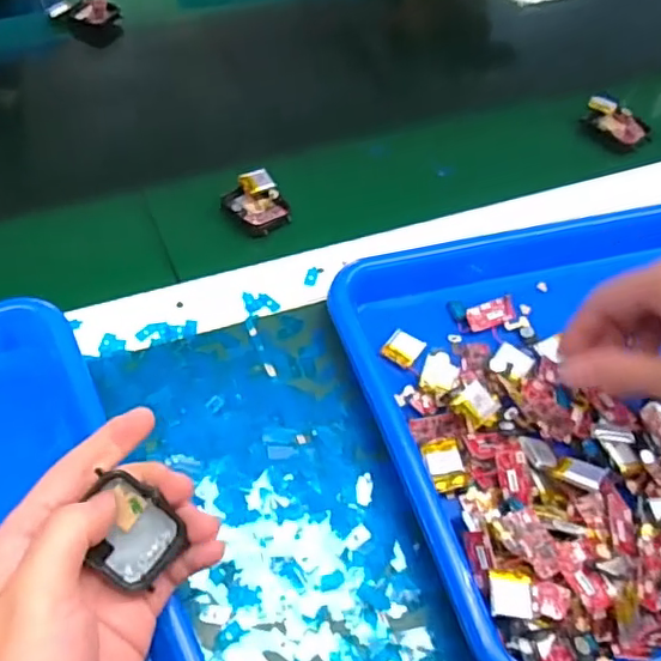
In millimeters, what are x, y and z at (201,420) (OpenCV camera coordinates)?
(-75, 52, 374)

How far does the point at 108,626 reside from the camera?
0.843 feet

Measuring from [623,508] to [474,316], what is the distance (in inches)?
5.20

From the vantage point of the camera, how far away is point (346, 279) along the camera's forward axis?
40.9 cm

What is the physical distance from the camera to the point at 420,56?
123.4 centimetres

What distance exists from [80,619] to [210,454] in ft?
0.490

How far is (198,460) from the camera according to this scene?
1.182 feet

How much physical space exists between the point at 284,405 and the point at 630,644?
196 mm

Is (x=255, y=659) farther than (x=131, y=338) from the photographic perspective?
No

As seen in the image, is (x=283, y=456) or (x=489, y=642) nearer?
(x=489, y=642)

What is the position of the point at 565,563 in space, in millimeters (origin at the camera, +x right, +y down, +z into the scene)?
(105, 109, 334)

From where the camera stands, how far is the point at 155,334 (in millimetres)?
401

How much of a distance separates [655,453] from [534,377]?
7.0cm

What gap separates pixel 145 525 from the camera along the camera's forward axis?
27.3 centimetres

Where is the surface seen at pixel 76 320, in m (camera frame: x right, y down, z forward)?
(-0.159, -0.006, 0.394)

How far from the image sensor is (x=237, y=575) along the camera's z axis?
1.086 feet

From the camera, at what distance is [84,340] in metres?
0.388

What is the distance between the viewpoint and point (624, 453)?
1.264 feet

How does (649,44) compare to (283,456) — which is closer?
(283,456)

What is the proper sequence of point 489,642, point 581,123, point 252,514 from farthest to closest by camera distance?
point 581,123
point 252,514
point 489,642

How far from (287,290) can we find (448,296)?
103 mm

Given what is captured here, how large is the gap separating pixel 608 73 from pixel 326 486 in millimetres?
1197

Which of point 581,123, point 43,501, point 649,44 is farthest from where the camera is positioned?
point 649,44
